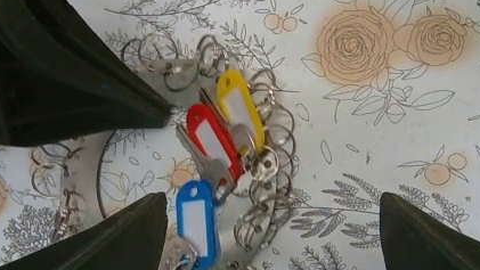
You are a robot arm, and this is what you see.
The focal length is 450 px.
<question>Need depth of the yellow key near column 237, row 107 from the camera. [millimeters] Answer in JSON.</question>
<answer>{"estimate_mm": 235}</answer>
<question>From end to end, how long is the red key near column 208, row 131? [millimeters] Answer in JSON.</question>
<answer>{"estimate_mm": 47}</answer>
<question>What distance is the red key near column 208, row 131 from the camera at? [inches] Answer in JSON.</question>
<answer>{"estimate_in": 9.6}</answer>
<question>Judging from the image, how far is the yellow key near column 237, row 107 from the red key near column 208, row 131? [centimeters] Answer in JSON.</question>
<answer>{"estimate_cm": 2.3}</answer>
